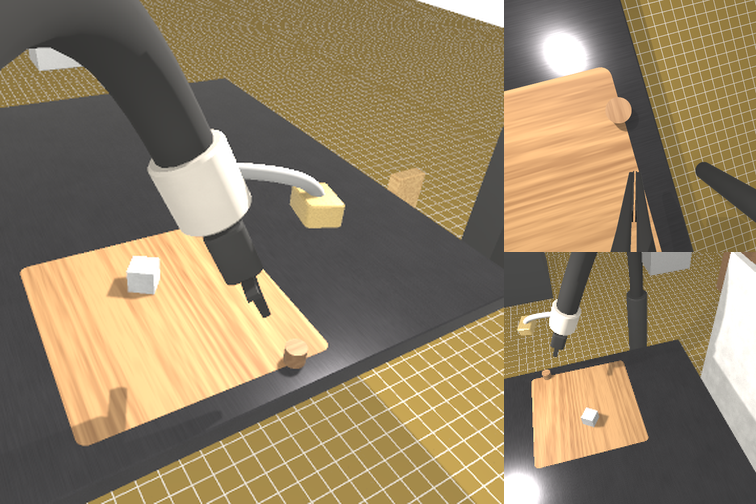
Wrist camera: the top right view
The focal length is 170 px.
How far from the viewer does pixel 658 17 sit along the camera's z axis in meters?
0.835

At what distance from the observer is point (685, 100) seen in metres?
0.868

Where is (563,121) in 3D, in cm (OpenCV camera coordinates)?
(-7.5, -0.5, 20.1)

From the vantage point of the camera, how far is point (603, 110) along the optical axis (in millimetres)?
203

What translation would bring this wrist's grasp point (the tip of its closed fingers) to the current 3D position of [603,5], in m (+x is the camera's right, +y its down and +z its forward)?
(-0.033, -0.168, 0.081)

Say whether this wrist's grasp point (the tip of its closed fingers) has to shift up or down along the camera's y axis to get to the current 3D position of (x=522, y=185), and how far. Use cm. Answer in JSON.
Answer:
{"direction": "down", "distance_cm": 3.4}

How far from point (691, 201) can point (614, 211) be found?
0.828 m

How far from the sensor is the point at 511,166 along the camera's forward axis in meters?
0.201

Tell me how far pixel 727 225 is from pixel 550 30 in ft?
3.776

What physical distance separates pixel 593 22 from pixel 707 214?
1033 mm

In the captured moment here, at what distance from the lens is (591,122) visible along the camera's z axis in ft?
0.665

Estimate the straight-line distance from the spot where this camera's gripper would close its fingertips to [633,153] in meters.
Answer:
0.093

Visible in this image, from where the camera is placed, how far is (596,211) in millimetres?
210

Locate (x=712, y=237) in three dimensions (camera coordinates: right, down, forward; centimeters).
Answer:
(44.5, 60.4, 92.3)

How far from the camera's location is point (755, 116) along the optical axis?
2.933 feet

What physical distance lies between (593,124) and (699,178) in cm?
85.2

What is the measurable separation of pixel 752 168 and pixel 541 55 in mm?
1086

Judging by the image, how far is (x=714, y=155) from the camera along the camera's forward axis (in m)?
0.895

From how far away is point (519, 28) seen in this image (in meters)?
0.193

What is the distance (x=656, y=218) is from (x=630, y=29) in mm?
843

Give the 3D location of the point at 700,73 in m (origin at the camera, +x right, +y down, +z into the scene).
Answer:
(0.359, -0.266, 0.863)
